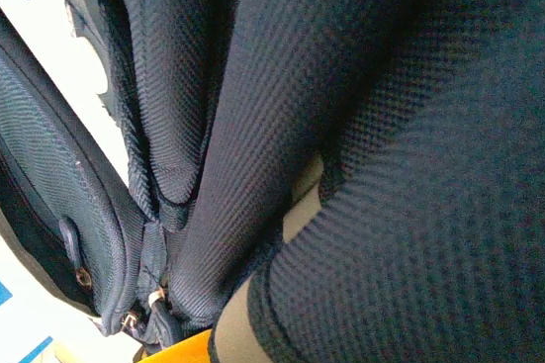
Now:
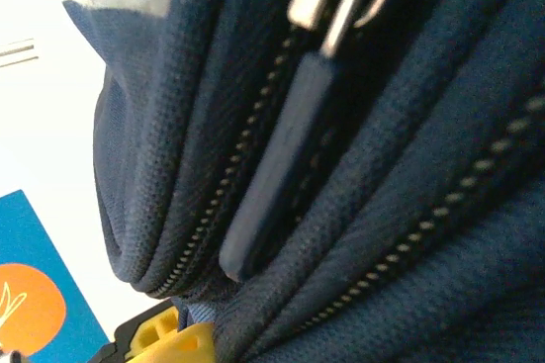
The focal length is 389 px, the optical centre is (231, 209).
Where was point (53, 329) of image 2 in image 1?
out of view
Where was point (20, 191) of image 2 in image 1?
[49, 337]
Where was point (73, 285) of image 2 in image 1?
out of view
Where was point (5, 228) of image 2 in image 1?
out of view
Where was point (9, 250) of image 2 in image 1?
out of view
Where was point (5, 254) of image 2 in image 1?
out of view
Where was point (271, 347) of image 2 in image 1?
on the gripper
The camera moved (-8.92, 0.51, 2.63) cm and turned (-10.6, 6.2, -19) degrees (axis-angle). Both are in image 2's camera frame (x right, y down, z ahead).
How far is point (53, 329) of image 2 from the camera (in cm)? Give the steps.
Same point in image 1: out of view, so can't triangulate
Estimated depth ≈ 68.4 cm
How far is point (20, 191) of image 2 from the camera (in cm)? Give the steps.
Same point in image 1: (49, 337)
Lens distortion: small
Corrected for the turn = (49, 337) rotated by (10.6, -6.2, 19) degrees = (-20, 193)
Parallax in x = -20 - 20 = -40 px
Pixels from centre = -20 - 231 = -251 px
Depth = (focal length · move right - pixels from centre · move ahead) / parallax = (389 · (-8.92) - (-251) · 2.63) / (-40) = (-3469.88 - (-660.13)) / (-40) = -2809.75 / (-40) = 70.2 cm
